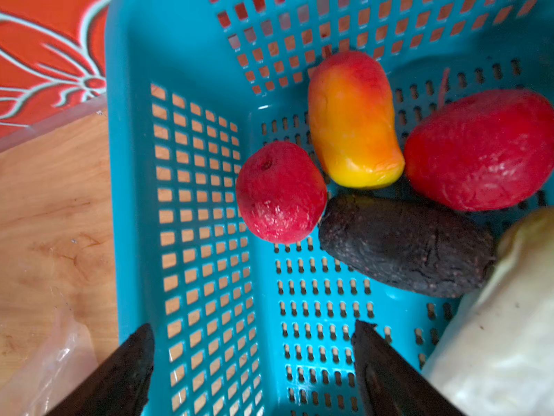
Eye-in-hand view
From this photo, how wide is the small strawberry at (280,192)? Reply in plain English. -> The span of the small strawberry at (280,192) from edge to edge is 5.4 cm.
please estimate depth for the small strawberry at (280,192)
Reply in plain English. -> The small strawberry at (280,192) is at a depth of 13.2 cm.
